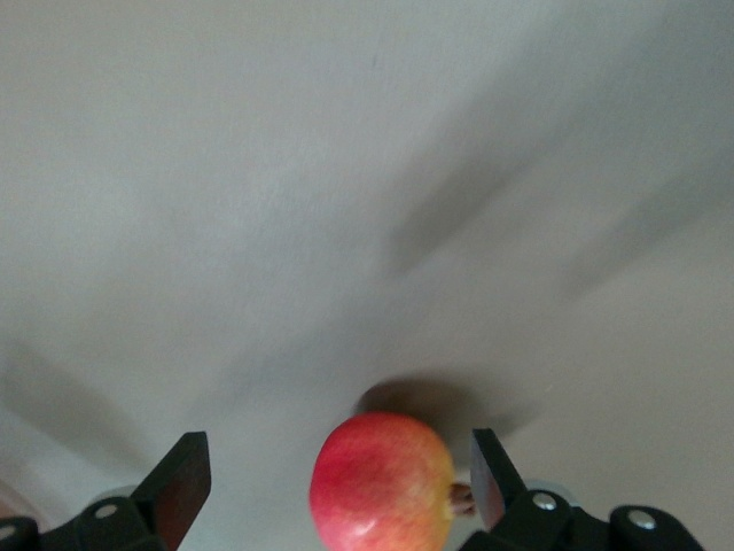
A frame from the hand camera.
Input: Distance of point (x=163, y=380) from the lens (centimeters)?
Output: 29.2 centimeters
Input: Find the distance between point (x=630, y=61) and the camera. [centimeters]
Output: 17.3 centimeters
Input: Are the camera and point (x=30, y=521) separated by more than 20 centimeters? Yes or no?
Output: no
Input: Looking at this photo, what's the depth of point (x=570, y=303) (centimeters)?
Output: 21.6 centimeters
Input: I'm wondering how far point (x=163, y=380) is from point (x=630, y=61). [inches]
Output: 12.1 inches
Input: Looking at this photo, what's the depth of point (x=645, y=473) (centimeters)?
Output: 24.7 centimeters
